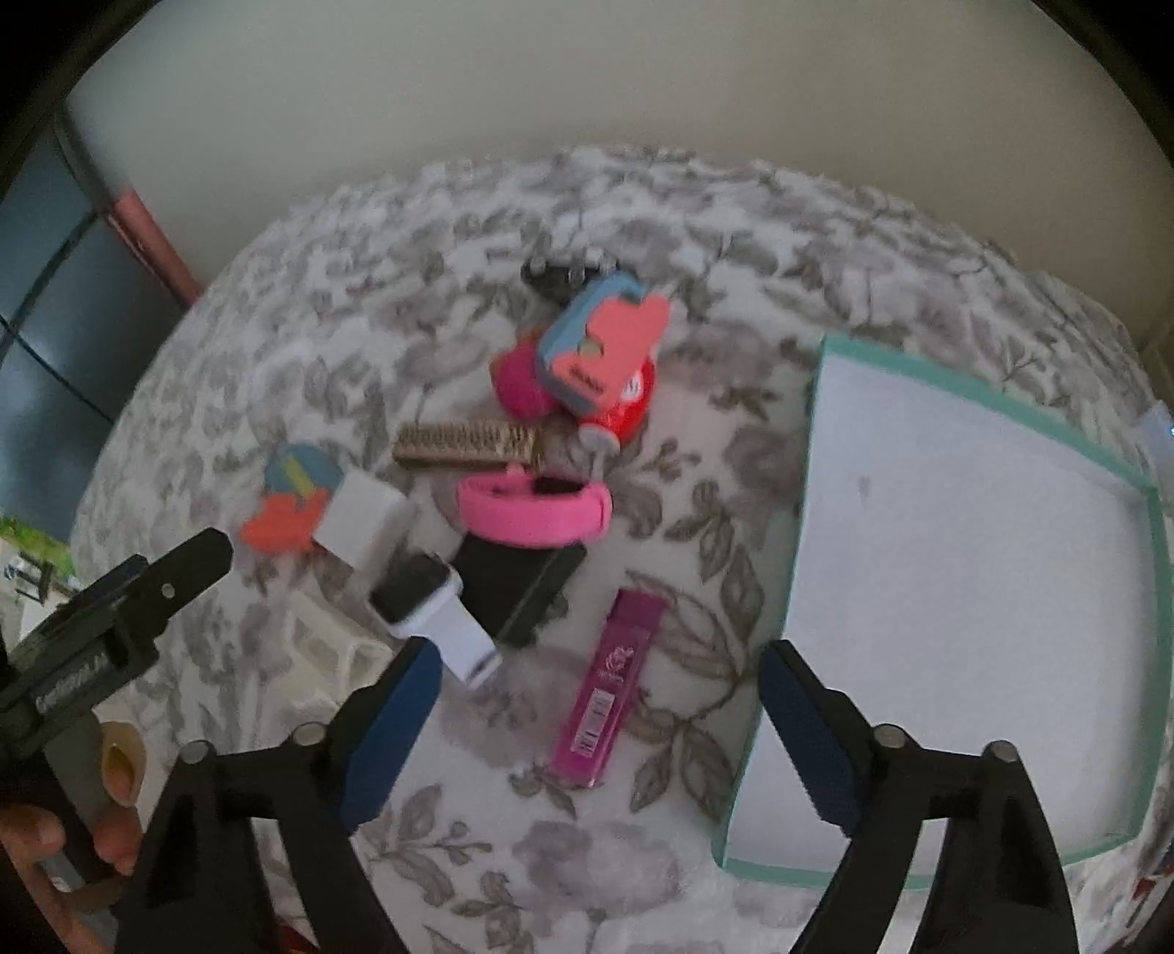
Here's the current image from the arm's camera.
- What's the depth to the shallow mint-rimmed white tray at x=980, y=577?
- The camera is separated from the shallow mint-rimmed white tray at x=980, y=577 by 15.5 cm.
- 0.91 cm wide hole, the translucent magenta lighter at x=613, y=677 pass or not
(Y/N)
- N.
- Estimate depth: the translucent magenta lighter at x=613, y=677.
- Judging by eye, the translucent magenta lighter at x=613, y=677 is 16.4 cm from the camera.
